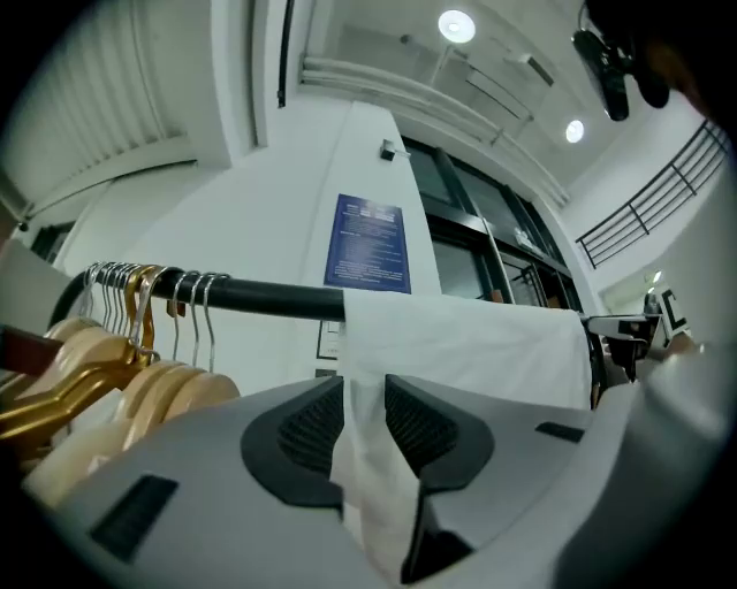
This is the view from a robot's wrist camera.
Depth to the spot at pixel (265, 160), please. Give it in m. 0.734 metres
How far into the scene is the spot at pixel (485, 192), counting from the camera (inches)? 94.1 inches
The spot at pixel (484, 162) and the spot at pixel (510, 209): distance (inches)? 38.9 inches
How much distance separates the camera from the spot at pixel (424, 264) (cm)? 67.6 centimetres
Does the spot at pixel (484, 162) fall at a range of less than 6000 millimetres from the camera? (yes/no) Yes
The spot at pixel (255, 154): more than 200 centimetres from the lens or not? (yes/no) No
